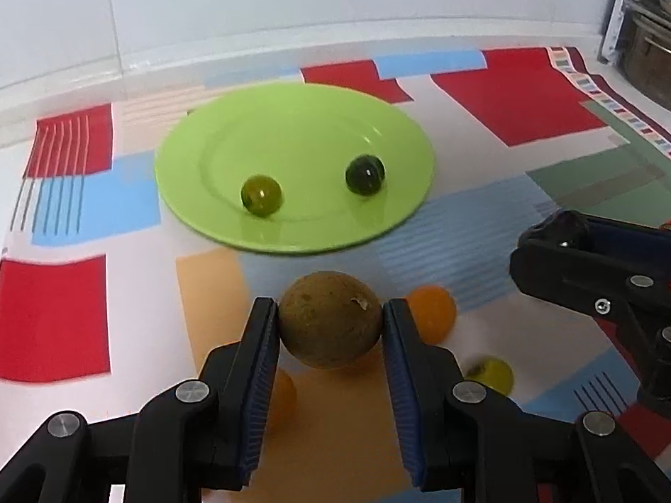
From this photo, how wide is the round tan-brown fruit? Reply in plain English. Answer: The round tan-brown fruit measures 1.1 inches across.
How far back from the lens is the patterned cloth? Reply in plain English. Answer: The patterned cloth sits 8.6 inches from the camera.
